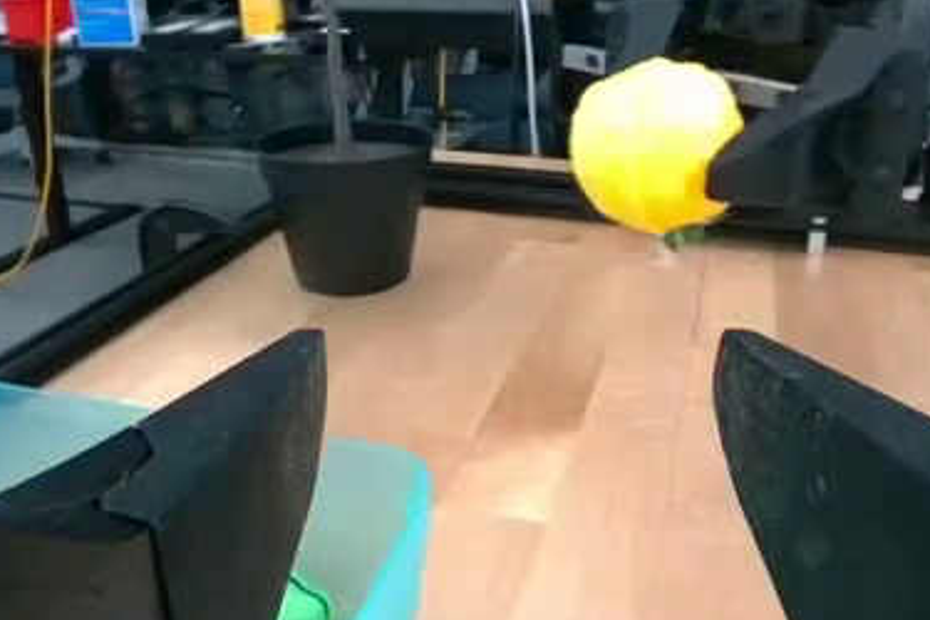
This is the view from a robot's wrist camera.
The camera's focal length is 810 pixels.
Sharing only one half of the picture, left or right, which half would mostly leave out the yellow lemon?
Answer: left
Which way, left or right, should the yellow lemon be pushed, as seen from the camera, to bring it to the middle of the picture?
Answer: left
